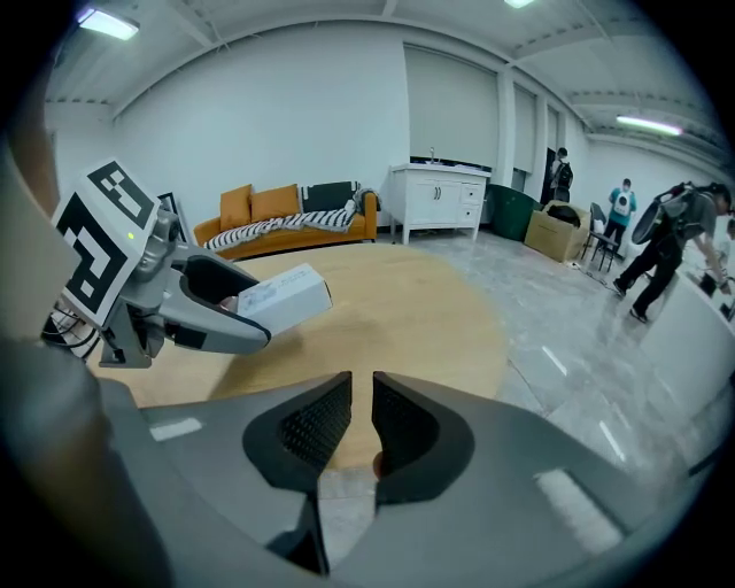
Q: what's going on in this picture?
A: a gripper on the left holds a small white box over a wooden table, in a big white room with a sofa, a sink cabinet and a few people in the background.
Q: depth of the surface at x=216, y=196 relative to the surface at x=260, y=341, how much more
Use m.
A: 1.38
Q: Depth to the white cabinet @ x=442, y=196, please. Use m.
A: 1.55
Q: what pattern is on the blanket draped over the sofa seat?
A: black and white stripes
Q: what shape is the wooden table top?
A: it looks round.
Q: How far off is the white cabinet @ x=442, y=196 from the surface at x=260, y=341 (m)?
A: 1.93
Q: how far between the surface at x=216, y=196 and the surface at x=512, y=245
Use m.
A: 3.56
